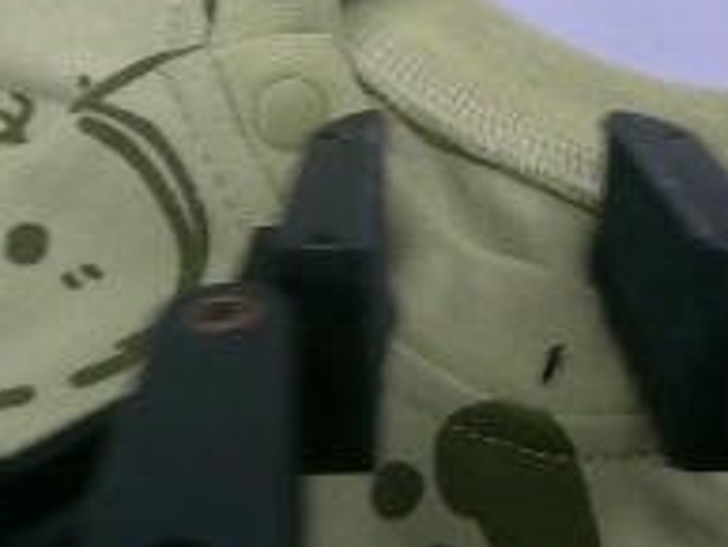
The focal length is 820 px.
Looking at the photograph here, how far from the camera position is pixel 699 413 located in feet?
0.243

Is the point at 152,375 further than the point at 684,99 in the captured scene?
No

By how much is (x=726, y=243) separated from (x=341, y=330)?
35 mm

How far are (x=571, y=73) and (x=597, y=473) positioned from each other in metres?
0.049

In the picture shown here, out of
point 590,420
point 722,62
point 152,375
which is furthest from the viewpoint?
point 722,62

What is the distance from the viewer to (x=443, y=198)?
9.8cm

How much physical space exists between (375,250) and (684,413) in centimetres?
3.2

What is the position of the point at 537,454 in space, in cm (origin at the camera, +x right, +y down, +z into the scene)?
(1.9, 1.9, 8.7)

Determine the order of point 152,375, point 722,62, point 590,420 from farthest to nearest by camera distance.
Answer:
point 722,62 > point 590,420 > point 152,375

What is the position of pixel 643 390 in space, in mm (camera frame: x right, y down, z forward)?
(28, 12, 82)

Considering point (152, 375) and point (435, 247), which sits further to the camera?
point (435, 247)

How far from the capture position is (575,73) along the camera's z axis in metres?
0.102

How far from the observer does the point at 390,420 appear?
9.2 cm

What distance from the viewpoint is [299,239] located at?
76 millimetres

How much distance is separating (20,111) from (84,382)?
0.035 meters

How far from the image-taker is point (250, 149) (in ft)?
0.330

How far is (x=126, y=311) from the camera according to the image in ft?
0.321

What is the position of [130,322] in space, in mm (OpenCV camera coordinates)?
(-26, 5, 98)

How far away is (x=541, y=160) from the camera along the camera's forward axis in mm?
96

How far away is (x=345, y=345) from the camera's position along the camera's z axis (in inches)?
2.97

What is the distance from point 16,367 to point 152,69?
1.51 inches

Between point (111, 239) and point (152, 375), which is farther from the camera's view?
point (111, 239)

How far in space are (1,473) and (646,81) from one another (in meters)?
0.086
